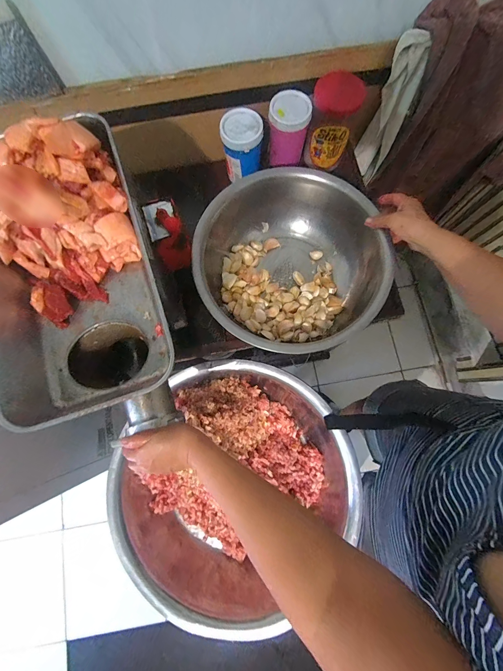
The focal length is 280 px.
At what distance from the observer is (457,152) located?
2.769ft

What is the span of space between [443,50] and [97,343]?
89.0cm

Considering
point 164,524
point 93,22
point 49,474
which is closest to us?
point 93,22

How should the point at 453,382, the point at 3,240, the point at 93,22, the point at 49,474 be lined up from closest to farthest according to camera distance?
the point at 3,240, the point at 93,22, the point at 49,474, the point at 453,382

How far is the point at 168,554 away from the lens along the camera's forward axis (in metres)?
0.716

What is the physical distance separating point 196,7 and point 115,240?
47.2 cm

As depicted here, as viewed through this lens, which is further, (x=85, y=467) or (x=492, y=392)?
(x=492, y=392)

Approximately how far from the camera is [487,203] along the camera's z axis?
99.0 centimetres

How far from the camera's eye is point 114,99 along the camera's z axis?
0.555 meters

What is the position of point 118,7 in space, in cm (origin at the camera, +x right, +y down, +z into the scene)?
(-22.2, -54.6, 46.4)

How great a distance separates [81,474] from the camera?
780 millimetres

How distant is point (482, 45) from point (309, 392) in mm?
830

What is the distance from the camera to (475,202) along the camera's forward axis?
1.000 metres

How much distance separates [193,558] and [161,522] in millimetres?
125

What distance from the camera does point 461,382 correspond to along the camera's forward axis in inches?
45.68

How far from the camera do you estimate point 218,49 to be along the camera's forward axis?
0.541 metres

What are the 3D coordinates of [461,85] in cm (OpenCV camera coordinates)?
(49.7, -59.3, 66.1)

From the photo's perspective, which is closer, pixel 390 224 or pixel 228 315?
pixel 390 224

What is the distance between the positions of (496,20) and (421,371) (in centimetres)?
113.8

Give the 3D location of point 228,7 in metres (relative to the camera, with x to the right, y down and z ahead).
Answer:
(-0.041, -0.580, 0.493)

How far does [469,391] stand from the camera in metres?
1.127

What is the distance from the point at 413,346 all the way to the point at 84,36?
58.39 inches

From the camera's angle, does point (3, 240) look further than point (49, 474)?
No
